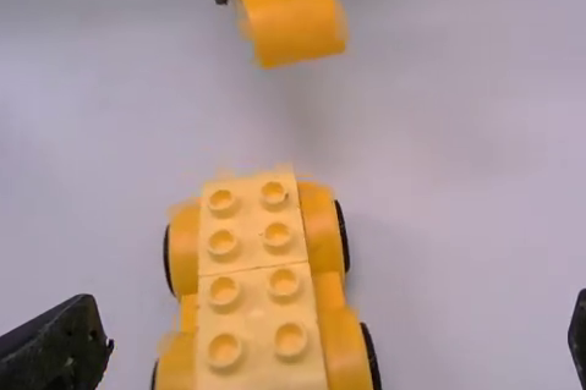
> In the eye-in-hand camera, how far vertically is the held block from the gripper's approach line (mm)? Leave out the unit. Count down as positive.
-40
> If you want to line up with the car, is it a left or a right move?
left
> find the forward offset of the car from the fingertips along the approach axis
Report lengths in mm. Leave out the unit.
26
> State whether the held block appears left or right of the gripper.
left
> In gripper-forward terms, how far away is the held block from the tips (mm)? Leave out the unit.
98
